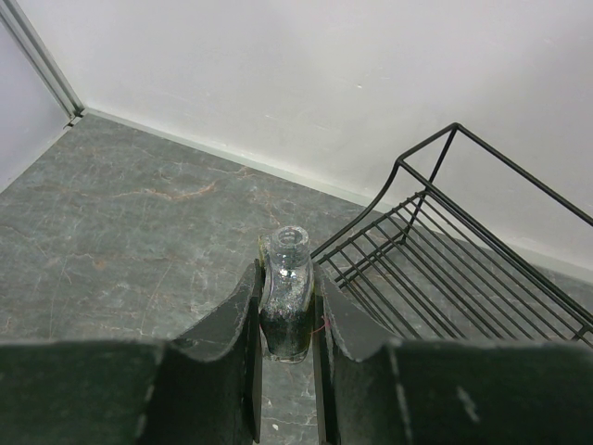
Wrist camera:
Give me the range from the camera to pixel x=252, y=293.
11.4 cm
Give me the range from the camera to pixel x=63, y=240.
57.9 cm
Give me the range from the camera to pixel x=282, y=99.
53.9 cm
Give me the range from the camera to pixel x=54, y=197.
62.8 cm
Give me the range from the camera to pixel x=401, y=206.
44.0 cm
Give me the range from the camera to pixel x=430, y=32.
38.5 cm
